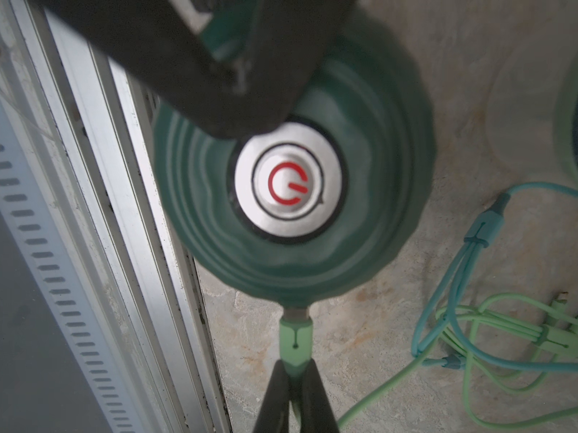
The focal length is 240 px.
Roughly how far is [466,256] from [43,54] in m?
0.29

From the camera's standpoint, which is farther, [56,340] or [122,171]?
[56,340]

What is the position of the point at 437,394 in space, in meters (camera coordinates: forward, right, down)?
(0.222, 0.143, 0.160)

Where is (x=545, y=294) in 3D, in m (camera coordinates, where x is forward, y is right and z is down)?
(0.183, 0.201, 0.057)

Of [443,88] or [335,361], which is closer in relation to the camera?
[443,88]

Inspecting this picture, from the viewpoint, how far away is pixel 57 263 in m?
0.20

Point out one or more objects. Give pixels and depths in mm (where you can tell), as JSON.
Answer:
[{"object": "teal cable", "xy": [482, 230]}, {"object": "light-green plug", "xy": [295, 337], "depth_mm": 79}, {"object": "silver button", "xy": [289, 188], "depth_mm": 58}, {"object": "green cable", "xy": [561, 343]}]

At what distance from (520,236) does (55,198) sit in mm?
345

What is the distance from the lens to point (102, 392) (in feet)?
0.80

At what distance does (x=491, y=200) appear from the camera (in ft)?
0.55

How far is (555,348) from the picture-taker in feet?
0.64

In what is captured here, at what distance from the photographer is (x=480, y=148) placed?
157 mm

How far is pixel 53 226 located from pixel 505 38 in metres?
0.33

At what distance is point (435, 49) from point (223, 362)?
0.28 meters

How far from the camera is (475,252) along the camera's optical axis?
0.486ft

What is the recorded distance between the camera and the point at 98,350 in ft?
0.75

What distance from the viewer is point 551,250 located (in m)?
0.17

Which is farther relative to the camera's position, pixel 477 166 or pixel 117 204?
pixel 117 204
